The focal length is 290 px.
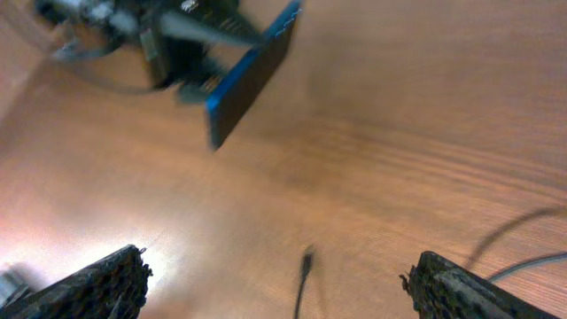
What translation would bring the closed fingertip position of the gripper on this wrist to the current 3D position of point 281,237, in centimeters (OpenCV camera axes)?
(0.1, 5.4, 22.7)

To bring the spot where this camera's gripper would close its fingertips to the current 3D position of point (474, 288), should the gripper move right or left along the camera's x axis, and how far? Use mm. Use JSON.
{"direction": "right", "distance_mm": 46}

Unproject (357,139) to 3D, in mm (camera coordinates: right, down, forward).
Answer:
(89, -22, 335)

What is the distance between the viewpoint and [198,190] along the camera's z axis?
38.8 cm

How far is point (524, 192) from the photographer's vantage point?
25.7 cm

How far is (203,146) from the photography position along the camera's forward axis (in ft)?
1.36

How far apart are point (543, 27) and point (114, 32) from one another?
1.423ft

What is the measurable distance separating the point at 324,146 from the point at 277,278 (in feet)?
0.52

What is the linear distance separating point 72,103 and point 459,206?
704mm

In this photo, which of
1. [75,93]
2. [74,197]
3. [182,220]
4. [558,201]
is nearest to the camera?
[558,201]

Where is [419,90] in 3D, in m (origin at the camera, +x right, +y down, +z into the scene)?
(0.160, -0.079, 0.331)

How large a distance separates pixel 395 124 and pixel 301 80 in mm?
143

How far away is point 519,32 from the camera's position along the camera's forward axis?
12.42 inches

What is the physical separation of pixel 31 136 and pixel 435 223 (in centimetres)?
75.8

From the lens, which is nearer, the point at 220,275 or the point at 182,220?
the point at 220,275

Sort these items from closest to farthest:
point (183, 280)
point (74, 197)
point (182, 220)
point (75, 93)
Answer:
1. point (183, 280)
2. point (182, 220)
3. point (74, 197)
4. point (75, 93)

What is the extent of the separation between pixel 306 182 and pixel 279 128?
0.289 feet

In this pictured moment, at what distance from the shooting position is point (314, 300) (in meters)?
0.28

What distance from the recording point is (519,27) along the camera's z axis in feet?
1.04

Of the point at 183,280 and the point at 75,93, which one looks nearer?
the point at 183,280

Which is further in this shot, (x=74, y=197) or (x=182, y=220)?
(x=74, y=197)

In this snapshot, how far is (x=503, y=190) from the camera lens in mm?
264

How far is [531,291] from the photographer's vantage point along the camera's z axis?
0.23 meters

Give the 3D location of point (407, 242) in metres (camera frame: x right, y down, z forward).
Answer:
(0.121, 0.081, 0.276)

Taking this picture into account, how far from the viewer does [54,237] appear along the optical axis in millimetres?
455

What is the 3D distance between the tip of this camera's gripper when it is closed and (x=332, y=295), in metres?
0.22

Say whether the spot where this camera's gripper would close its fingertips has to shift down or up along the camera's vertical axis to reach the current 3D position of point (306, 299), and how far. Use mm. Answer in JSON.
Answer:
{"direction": "down", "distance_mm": 106}
